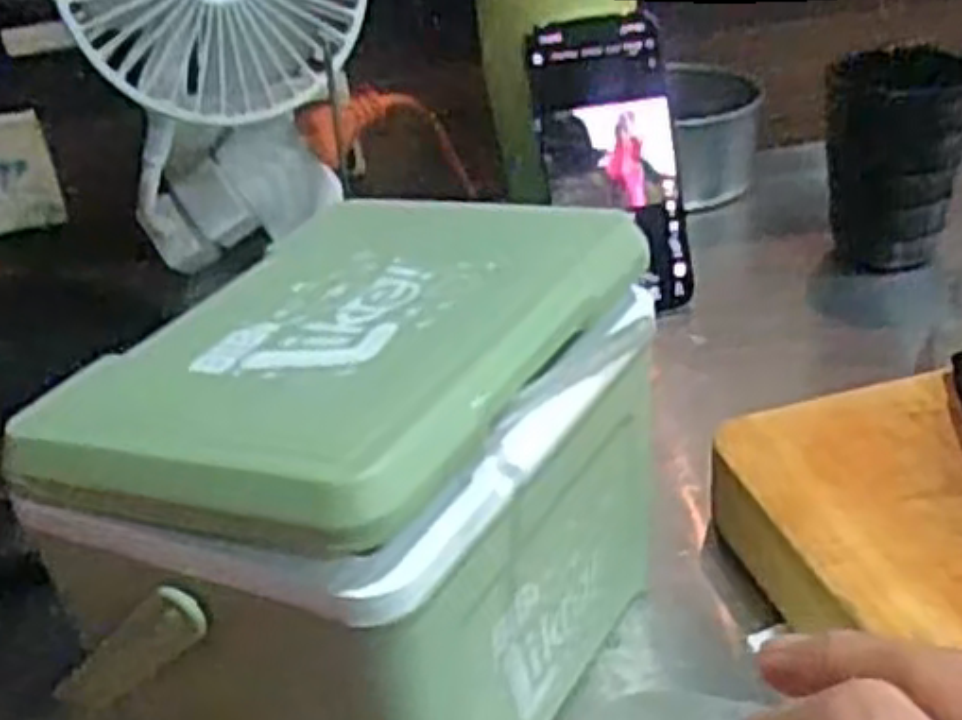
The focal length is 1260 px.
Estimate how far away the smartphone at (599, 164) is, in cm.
65.9
